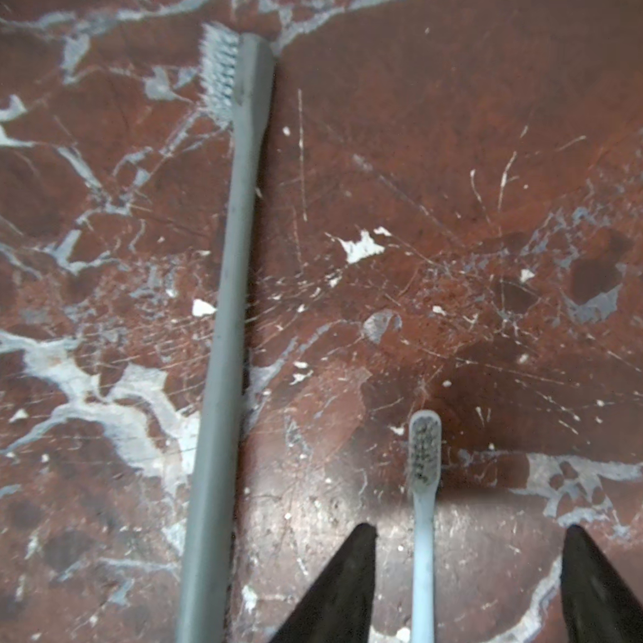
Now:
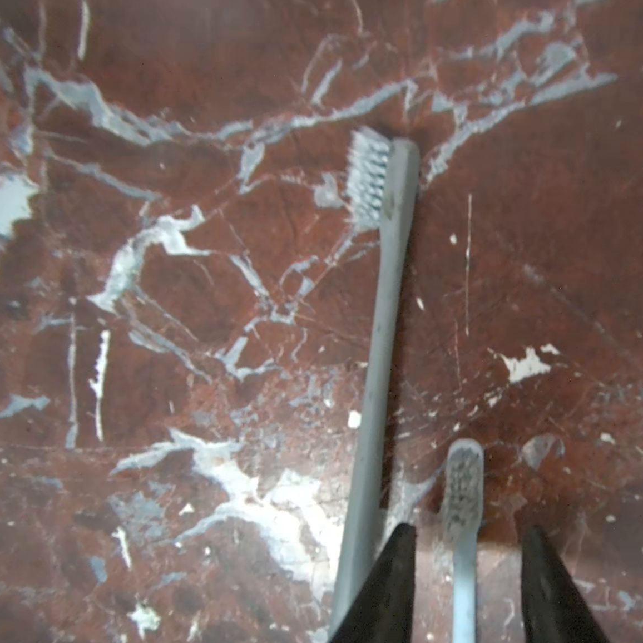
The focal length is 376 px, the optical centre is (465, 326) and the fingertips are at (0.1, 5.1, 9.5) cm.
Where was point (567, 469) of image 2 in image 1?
[405, 341]
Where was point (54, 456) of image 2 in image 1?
out of view
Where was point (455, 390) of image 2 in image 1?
[297, 273]
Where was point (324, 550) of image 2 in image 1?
[175, 442]
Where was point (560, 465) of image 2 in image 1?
[399, 337]
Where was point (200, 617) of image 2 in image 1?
[40, 531]
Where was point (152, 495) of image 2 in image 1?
out of view
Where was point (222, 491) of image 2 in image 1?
[59, 392]
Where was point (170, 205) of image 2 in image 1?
out of view
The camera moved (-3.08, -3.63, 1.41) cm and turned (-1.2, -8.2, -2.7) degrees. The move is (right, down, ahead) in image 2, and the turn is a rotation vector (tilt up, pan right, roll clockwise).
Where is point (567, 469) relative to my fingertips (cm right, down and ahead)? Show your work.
In image 1: (405, 341)
Lens distortion: small
Corrected for the turn = (405, 341) rotated by (1.2, 8.2, 2.7) degrees = (459, 331)
Shift in y = 331 - 469 = -138 px
Pixels from centre = 331 - 326 = 5 px
Depth = (focal length * move down - pixels from centre * move ahead) / shift = (376 * (-3.63) - 5 * 1.41) / (-138) = (-1364.88 - 7.05) / (-138) = -1371.93 / (-138) = 9.9 cm
Right of the camera ≈ 2.7 cm
Down from the camera ≈ 3.5 cm
Offset = (right, down, depth) - fingertips = (2.7, 3.5, 9.9) - (0.1, 5.1, 9.5) = (2.6, -1.6, 0.4) cm
Would the fingertips close on that exact spot? maybe
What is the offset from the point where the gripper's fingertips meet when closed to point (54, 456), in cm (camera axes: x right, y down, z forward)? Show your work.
In image 1: out of view, so can't triangulate
Depth ≈ 11.7 cm
Right of the camera ≈ -12.8 cm
Down from the camera ≈ 3.8 cm
Offset = (right, down, depth) - fingertips = (-12.8, 3.8, 11.7) - (0.1, 5.1, 9.5) = (-12.9, -1.3, 2.2) cm
Would the fingertips close on that exact spot? no
